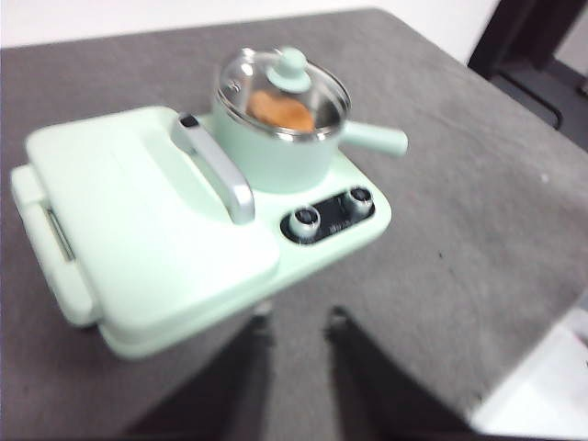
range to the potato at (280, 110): 0.460 m.
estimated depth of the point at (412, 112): 0.795 m.
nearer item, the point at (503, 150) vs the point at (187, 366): The point at (187, 366).
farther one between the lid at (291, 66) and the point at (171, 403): The lid at (291, 66).
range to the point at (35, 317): 0.393 m.
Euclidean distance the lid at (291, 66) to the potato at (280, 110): 0.047 m.
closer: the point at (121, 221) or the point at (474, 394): The point at (121, 221).
